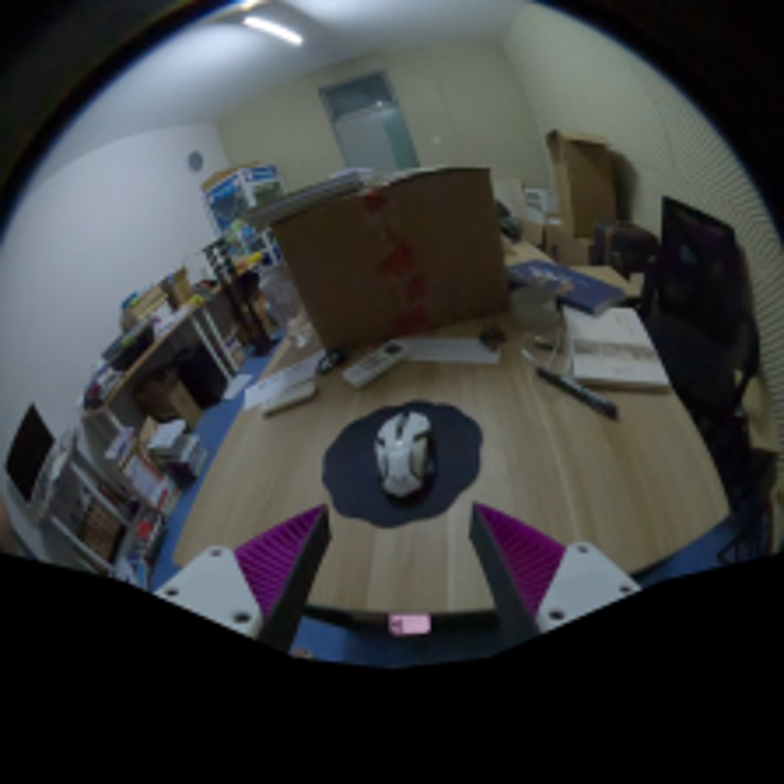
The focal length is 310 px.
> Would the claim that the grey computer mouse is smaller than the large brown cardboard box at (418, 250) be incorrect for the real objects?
no
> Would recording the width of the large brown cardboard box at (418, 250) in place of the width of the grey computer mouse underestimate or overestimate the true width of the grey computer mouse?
overestimate
